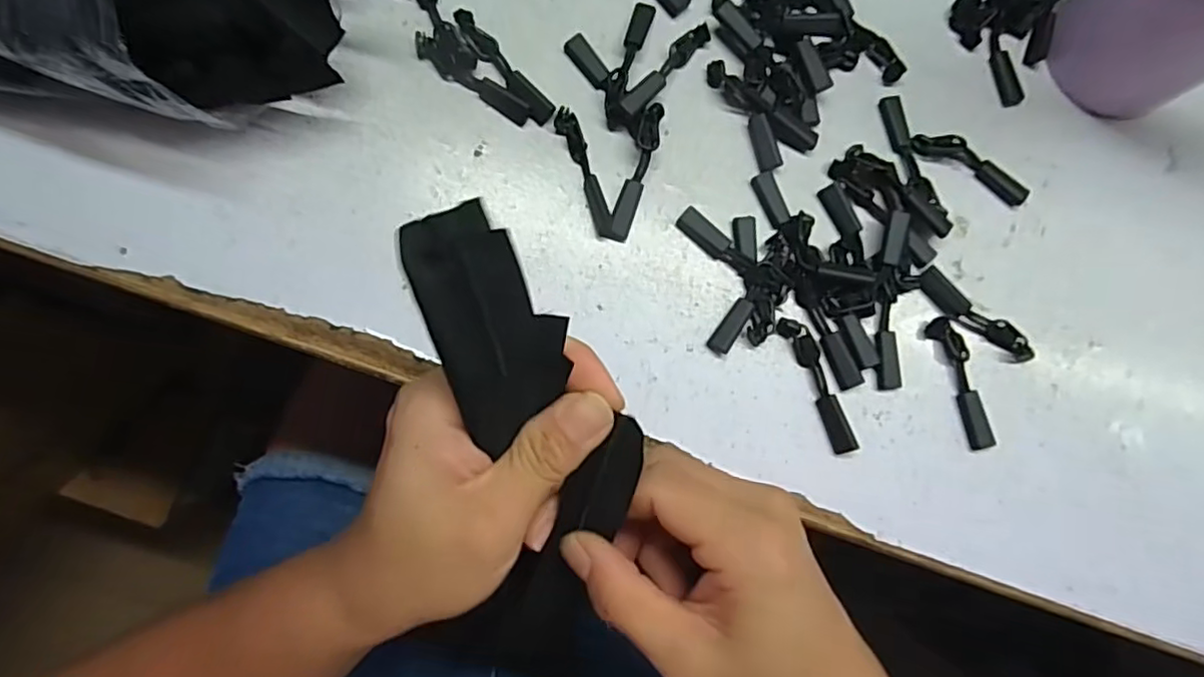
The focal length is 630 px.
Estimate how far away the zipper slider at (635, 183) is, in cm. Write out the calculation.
Opposite edges: (658, 103), (616, 242)
Actual span: about 6.0 cm
Span in pixels = sqrt((658 - 616)^2 + (242 - 103)^2) = 145 px
Depth = focal length * actual span / span in pixels = 630 * 6.0 / 145 = 26.1 cm
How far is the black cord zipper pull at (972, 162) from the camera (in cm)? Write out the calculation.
Opposite edges: (914, 135), (1027, 198)
Actual span: about 5.6 cm
Span in pixels = sqrt((1027 - 914)^2 + (198 - 135)^2) = 129 px
Depth = focal length * actual span / span in pixels = 630 * 5.6 / 129 = 27.3 cm
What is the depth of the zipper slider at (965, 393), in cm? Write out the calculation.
Opposite edges: (936, 317), (988, 447)
Actual span: about 5.8 cm
Span in pixels = sqrt((988 - 936)^2 + (447 - 317)^2) = 140 px
Depth = focal length * actual span / span in pixels = 630 * 5.8 / 140 = 26.1 cm
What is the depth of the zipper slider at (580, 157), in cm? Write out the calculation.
Opposite edges: (558, 108), (610, 236)
Actual span: about 5.8 cm
Span in pixels = sqrt((610 - 558)^2 + (236 - 108)^2) = 138 px
Depth = focal length * actual span / span in pixels = 630 * 5.8 / 138 = 26.5 cm
